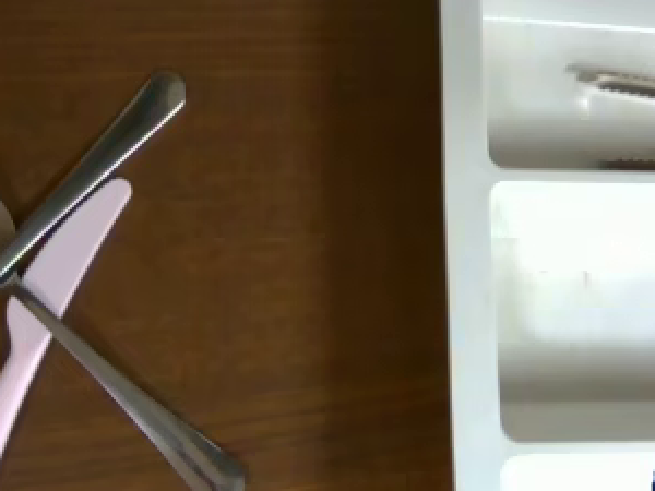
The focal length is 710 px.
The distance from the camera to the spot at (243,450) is 291 millimeters.
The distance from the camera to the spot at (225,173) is 310 millimeters.
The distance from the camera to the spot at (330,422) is 297 millimeters.
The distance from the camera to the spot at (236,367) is 296 millimeters.
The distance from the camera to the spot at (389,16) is 333 millimeters.
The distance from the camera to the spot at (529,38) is 336 millimeters.
